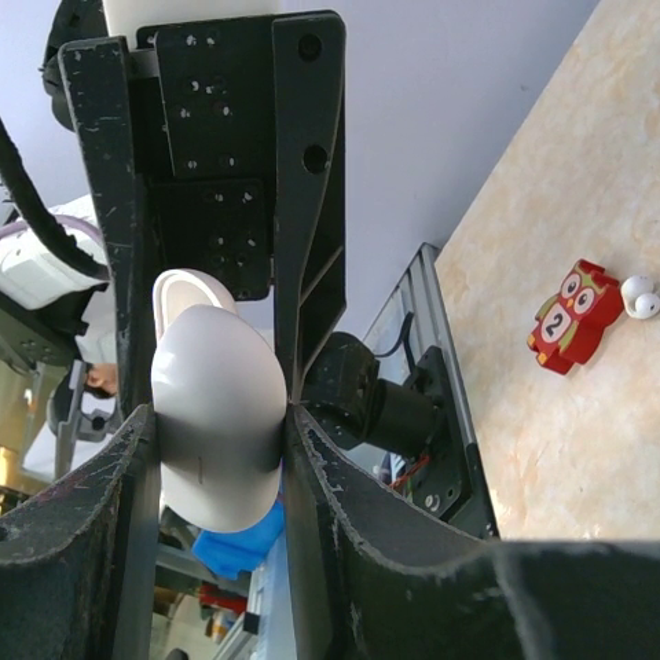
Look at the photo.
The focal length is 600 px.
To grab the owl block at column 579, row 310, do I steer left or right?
Right.

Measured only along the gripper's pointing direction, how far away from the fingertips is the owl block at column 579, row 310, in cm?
18.0cm.

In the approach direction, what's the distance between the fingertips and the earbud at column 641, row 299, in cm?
15.7cm.

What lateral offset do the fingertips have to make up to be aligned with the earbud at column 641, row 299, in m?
0.238m to the right.

